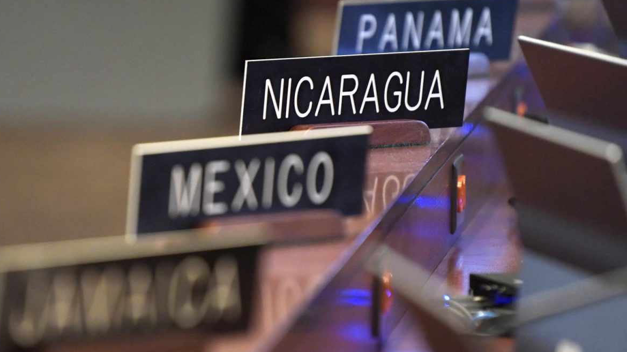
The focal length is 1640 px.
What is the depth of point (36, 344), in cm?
161.5
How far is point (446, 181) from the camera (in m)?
2.421
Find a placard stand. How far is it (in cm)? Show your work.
Pixel: (288, 225)
Edge pixels: (202, 223), (342, 225)
Apparent size = √((342 - 202)² + (225 - 223)²) = 140 px
Physical size ≈ 17.0 cm
Distance from the camera = focal length × physical size / apparent size = 1640 × 17.0 / 140 = 199.1 cm
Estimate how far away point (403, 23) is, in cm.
269.3
